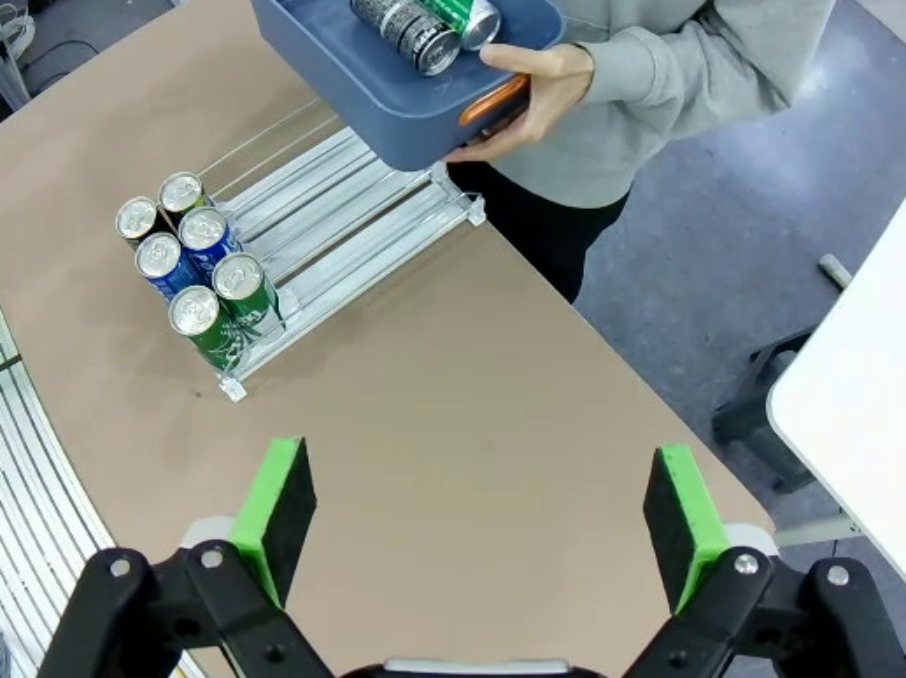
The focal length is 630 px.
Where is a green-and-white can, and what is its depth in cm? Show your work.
Position in the image: (242, 282)
Edge pixels: (228, 306), (269, 282)
Size in the image = √((269 - 228)² + (306 - 282)²) = 48 px
Physical size ≈ 4.7 cm
Depth = focal length × physical size / size in the image = 630 × 4.7 / 48 = 61.7 cm
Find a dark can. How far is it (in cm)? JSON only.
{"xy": [382, 4], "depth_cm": 55.4}
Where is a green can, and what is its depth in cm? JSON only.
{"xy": [198, 317], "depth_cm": 57.0}
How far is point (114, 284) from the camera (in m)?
0.73
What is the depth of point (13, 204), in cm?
76.9
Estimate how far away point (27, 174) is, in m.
0.79
